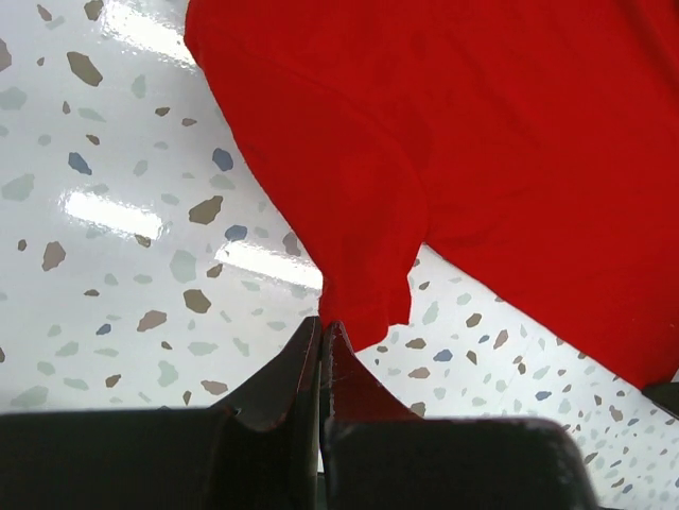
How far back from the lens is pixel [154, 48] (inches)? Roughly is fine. 10 inches, roughly.
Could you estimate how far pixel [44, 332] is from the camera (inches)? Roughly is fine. About 11 inches.
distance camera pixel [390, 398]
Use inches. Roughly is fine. About 3 inches.
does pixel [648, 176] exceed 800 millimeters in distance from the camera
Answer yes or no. No
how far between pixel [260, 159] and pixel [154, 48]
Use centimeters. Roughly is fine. Best guess: 9 centimeters.
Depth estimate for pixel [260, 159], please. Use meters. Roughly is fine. Estimated at 0.28 meters.
